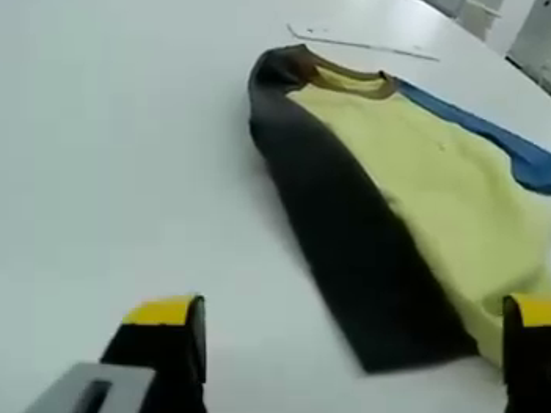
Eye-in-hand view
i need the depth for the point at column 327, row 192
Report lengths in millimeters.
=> 207 mm
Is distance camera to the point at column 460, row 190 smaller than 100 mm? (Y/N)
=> N
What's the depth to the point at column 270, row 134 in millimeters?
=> 230 mm
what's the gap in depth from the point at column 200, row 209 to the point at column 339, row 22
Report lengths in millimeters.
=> 320 mm
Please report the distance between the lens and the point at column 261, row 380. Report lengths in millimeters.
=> 151 mm
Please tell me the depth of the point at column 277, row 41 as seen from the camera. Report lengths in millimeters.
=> 410 mm
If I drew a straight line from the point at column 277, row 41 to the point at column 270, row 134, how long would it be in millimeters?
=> 248 mm
